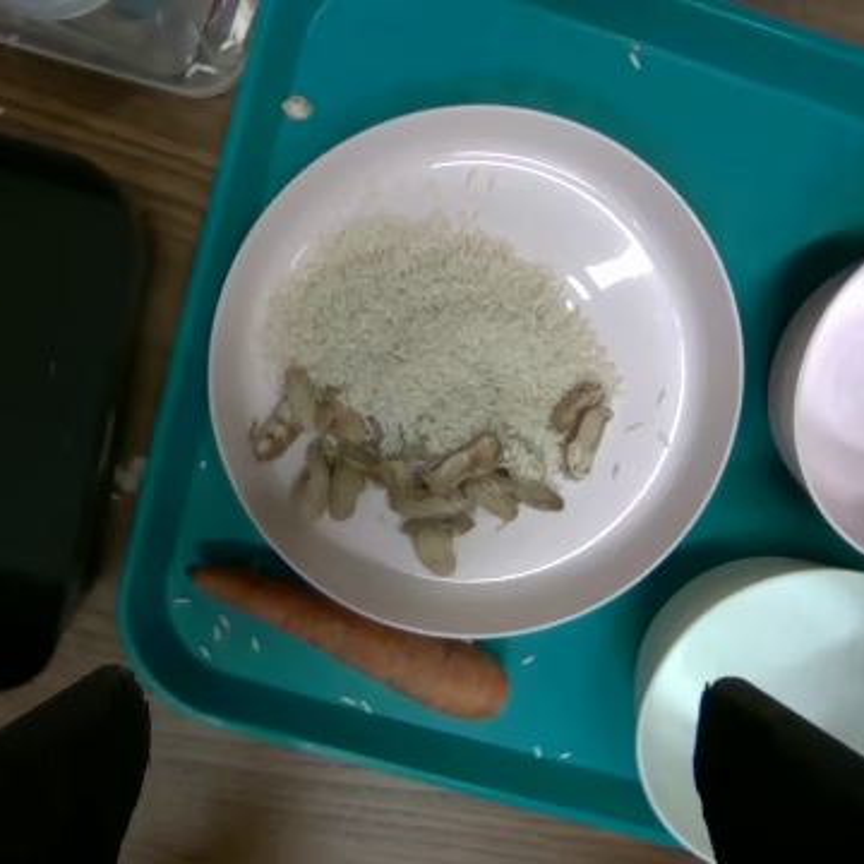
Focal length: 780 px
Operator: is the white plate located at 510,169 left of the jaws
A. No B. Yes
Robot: A. No
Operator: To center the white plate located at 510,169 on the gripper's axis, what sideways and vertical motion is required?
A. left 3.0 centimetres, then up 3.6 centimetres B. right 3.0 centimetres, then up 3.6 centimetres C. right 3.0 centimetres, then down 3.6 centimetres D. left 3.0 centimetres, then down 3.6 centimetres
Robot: B. right 3.0 centimetres, then up 3.6 centimetres
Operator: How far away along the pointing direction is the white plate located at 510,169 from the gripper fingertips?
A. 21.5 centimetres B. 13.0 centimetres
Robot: A. 21.5 centimetres
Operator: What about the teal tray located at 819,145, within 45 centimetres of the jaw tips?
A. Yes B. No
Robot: A. Yes
